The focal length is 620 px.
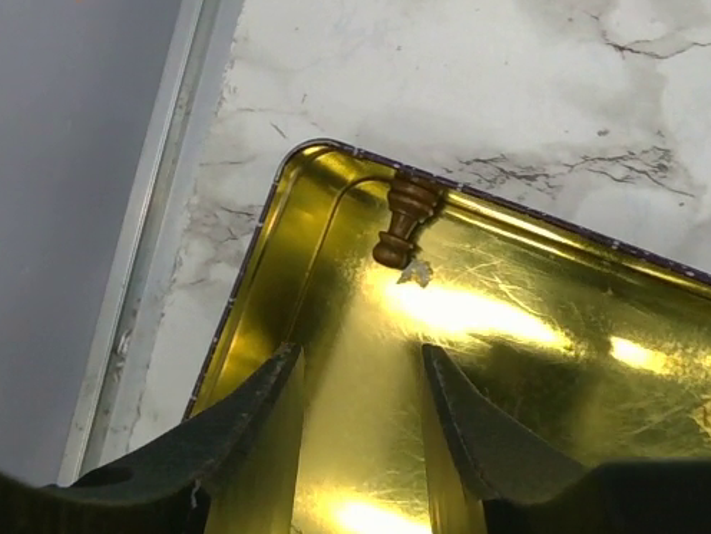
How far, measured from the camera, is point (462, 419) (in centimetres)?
9.5

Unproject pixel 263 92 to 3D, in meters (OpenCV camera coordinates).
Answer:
(-0.034, -0.065, 0.236)

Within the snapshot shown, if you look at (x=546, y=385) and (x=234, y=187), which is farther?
(x=234, y=187)

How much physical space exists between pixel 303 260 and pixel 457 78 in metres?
0.082

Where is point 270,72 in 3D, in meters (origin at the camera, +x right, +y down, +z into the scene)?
(-0.032, -0.073, 0.236)

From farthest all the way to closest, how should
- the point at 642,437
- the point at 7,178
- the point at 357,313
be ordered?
1. the point at 7,178
2. the point at 357,313
3. the point at 642,437

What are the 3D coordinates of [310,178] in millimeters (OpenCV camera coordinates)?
(-13, -27, 190)

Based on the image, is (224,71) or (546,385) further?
(224,71)

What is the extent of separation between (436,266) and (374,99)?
0.064 m

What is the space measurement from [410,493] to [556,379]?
2.45 inches

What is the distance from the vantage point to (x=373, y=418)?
0.212 meters

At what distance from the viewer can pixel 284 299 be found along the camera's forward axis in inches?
8.02

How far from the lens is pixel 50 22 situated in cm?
23.6

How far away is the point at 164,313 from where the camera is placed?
245 millimetres

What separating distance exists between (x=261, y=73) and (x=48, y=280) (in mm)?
122

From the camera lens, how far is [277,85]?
0.235m

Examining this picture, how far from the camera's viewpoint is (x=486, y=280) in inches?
7.96

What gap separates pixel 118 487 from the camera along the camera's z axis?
68 millimetres

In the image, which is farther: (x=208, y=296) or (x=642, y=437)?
(x=208, y=296)

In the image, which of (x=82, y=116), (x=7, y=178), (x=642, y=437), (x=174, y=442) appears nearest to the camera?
(x=174, y=442)

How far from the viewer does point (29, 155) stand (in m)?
0.241

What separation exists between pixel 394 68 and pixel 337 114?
0.085 ft

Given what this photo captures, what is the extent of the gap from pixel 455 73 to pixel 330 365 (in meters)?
0.109
